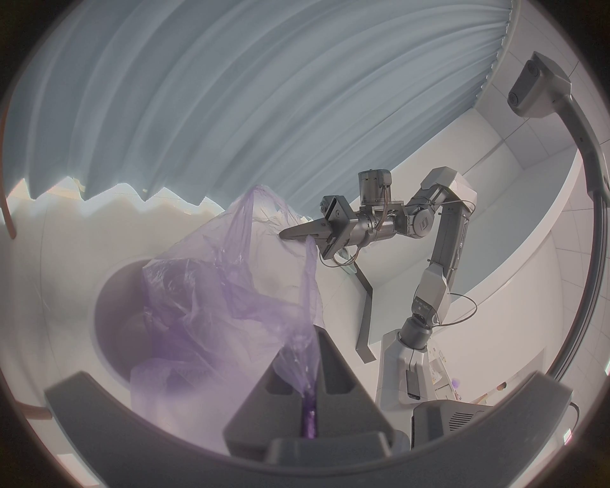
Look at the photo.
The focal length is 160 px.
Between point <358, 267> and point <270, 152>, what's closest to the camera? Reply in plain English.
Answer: Point <270, 152> is in front.
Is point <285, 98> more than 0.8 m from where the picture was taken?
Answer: no
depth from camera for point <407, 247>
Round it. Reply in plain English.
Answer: About 1.7 m.
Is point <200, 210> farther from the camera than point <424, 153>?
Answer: no
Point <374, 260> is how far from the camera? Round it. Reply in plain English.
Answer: About 1.9 m from the camera.
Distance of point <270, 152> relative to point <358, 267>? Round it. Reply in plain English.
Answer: I get 1.7 m.
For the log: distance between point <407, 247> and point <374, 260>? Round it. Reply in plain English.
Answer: Approximately 0.4 m.
